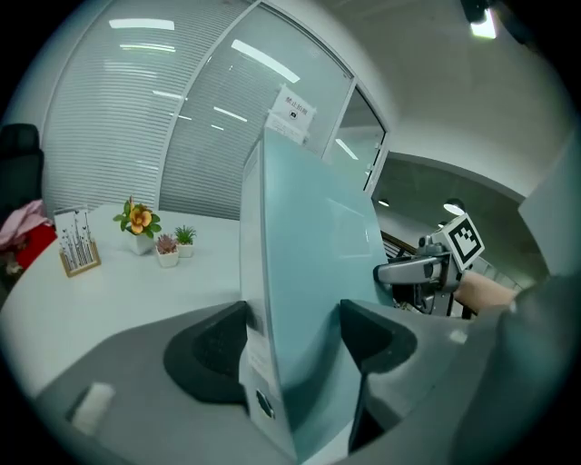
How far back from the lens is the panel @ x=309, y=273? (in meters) Somewhere near 0.084 m.
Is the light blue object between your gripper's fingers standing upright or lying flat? It is standing upright.
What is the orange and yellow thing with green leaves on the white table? A potted flower
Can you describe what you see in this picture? Your gripper's dark fingers are around a light blue binder in an office, with small potted plants on a white table, glass partitions with blinds behind it, and another gripper device with a black-and-white marker on the right.
